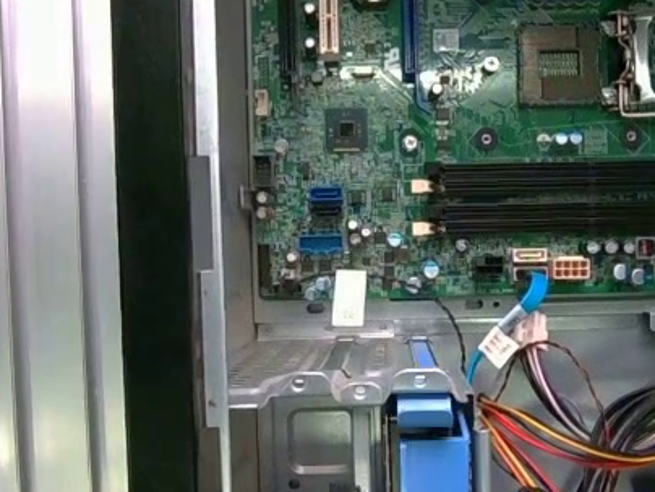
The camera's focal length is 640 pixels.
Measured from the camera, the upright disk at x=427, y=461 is 0.188 m away.
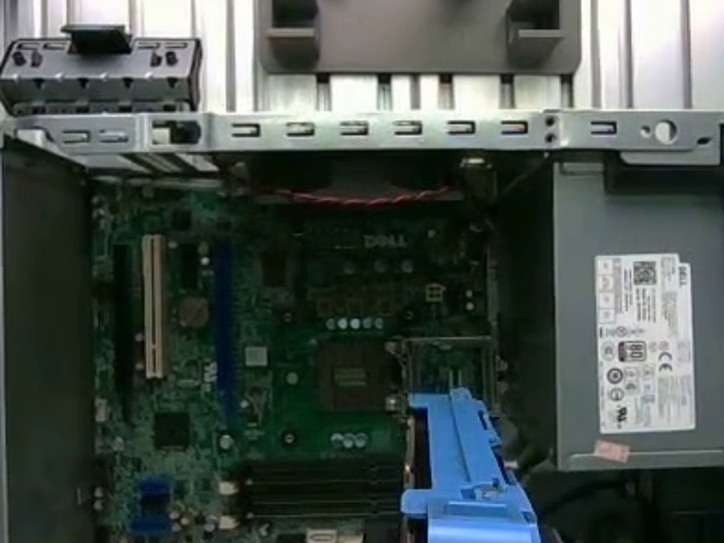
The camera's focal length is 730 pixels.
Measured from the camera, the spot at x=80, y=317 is 0.442 m away.
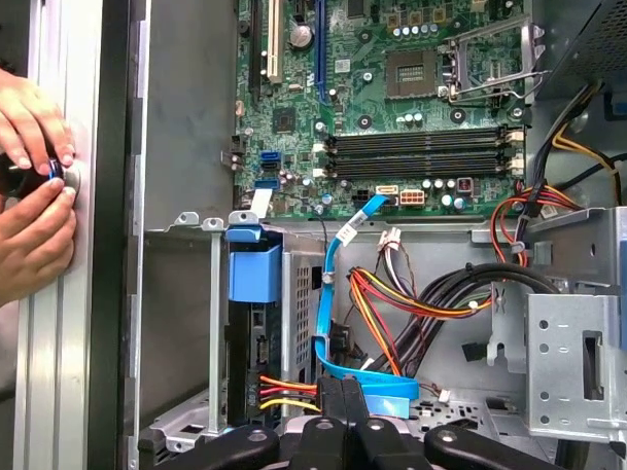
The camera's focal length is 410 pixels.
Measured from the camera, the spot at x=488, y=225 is 0.325 m away.
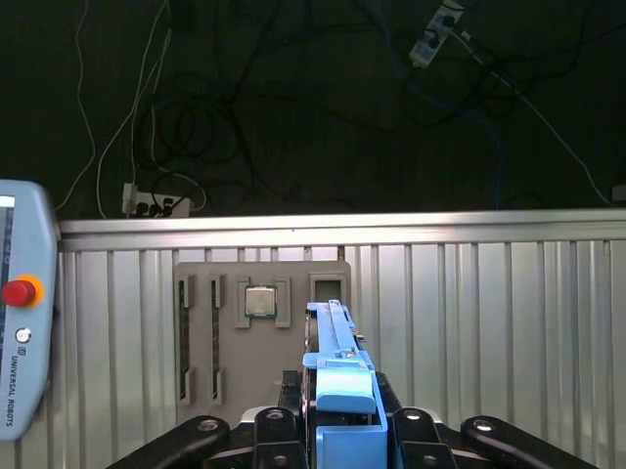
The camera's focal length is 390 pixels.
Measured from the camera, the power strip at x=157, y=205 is 1.277 m away.
